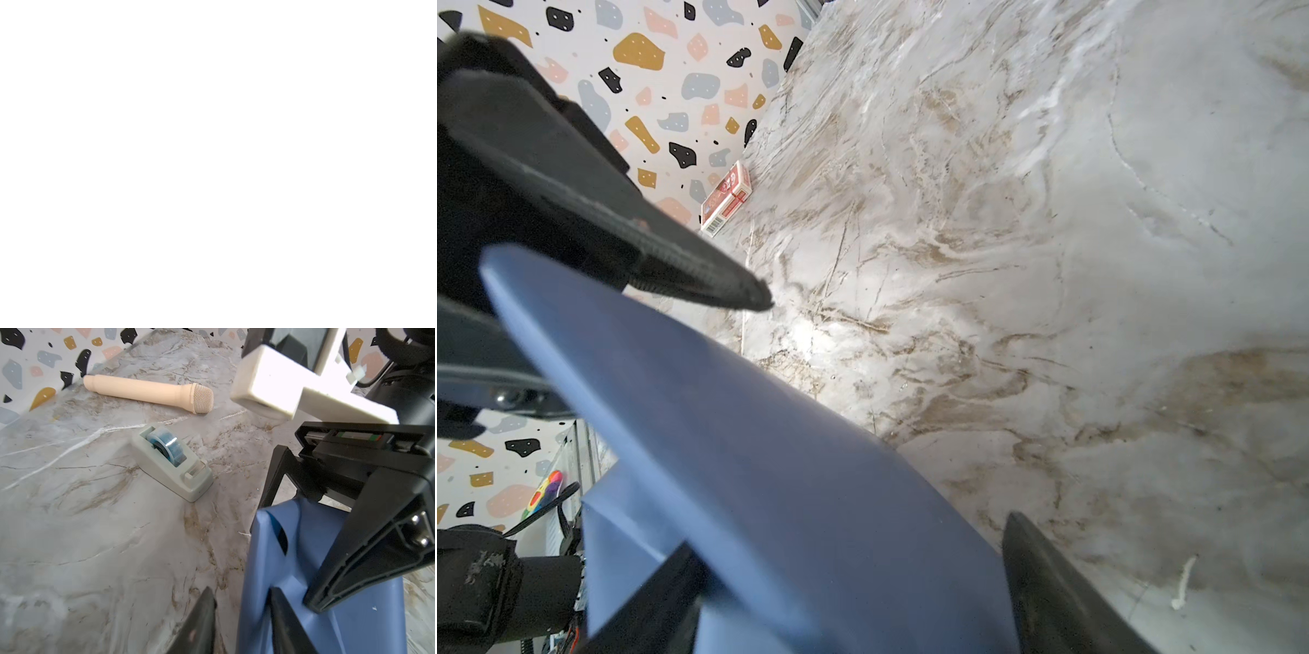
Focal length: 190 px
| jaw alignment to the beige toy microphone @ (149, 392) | 17 cm to the left and 8 cm up |
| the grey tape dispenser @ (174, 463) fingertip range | 21 cm |
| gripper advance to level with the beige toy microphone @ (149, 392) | 33 cm |
